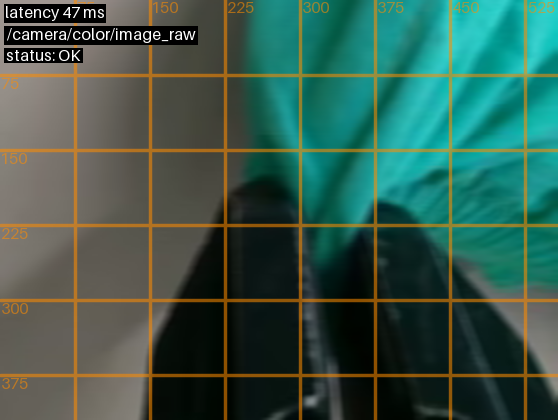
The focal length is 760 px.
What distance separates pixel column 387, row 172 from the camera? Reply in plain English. Measured from the camera, pixel column 387, row 172 is 0.083 m away.
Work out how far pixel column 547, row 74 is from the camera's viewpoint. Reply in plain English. The camera depth at pixel column 547, row 74 is 0.103 m.
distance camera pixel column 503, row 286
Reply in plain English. The distance from the camera to pixel column 503, row 286 is 0.128 m.
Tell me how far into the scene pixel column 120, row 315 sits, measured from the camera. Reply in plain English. In this image, the depth of pixel column 120, row 315 is roughly 0.122 m.
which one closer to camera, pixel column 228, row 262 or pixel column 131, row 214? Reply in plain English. Depth-wise, of pixel column 228, row 262 and pixel column 131, row 214, the nearer is pixel column 228, row 262.
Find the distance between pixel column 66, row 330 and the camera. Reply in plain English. The camera is separated from pixel column 66, row 330 by 0.118 m.
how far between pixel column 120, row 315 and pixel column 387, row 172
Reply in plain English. Pixel column 387, row 172 lies at a distance from pixel column 120, row 315 of about 0.057 m.
